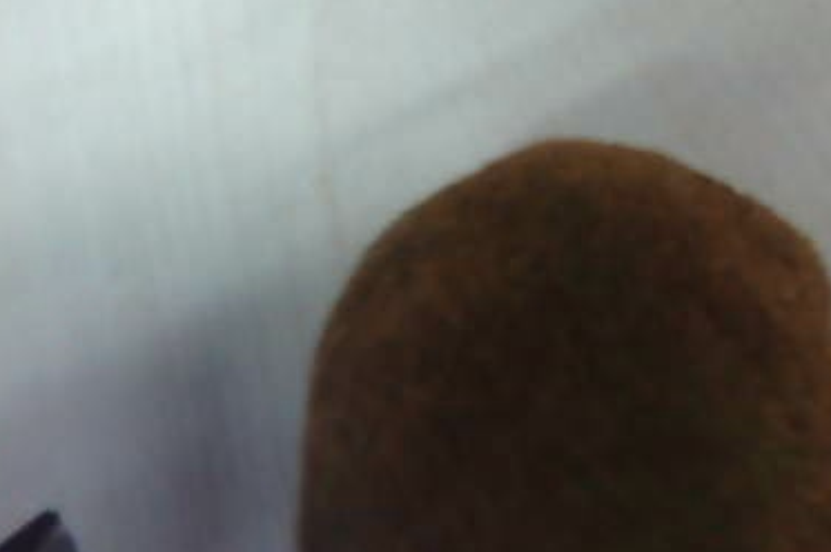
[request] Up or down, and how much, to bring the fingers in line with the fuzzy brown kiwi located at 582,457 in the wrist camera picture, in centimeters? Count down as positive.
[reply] -0.8
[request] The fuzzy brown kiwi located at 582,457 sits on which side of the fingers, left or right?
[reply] right
